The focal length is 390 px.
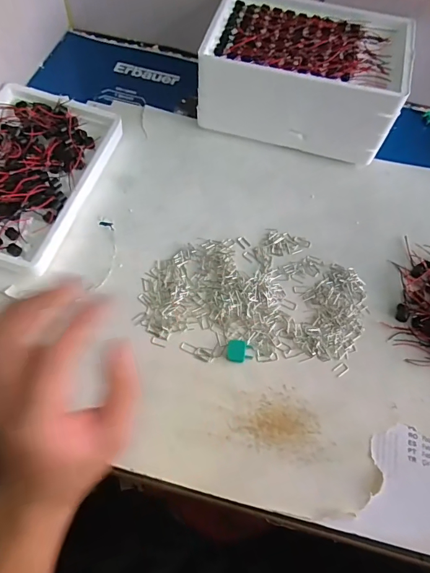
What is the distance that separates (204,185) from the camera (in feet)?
1.59

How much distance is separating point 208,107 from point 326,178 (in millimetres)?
176

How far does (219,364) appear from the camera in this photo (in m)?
0.38

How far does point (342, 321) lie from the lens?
41.1 centimetres

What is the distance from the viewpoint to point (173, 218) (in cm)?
46.3

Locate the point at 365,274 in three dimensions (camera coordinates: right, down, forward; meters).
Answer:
(0.171, -0.013, 0.445)

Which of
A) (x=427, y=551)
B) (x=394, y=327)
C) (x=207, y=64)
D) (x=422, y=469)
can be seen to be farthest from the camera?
(x=207, y=64)

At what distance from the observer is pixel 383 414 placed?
1.222 ft

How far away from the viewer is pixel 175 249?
443 mm

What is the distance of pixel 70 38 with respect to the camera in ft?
1.98

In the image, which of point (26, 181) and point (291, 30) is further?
point (291, 30)

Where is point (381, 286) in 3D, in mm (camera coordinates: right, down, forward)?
(185, 0, 436)

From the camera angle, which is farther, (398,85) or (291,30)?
(291,30)

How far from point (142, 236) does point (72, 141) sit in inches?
5.88

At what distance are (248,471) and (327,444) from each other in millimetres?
78

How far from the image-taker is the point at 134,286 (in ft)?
1.37

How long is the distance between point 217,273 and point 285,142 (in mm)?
210

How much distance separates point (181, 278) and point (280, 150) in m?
0.23

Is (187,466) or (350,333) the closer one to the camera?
(187,466)

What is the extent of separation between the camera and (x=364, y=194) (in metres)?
0.49

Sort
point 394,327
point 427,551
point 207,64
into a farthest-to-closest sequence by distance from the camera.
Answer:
point 207,64 > point 394,327 > point 427,551

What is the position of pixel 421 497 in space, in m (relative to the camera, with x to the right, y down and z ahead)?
(0.182, 0.187, 0.339)

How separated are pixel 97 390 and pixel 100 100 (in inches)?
17.83
